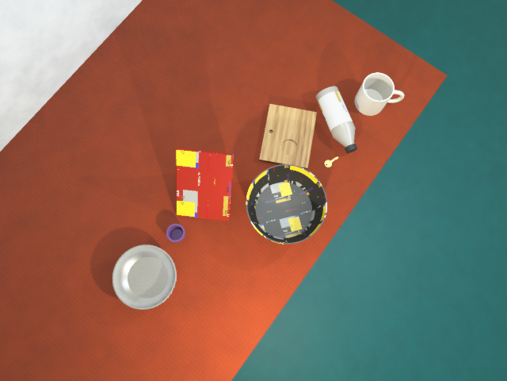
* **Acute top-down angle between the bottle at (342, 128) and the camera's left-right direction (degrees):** 70°
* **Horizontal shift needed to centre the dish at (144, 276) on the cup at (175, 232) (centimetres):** 12.5cm
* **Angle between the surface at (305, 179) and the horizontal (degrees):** 74°
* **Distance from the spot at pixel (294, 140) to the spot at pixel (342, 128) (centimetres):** 12.7cm
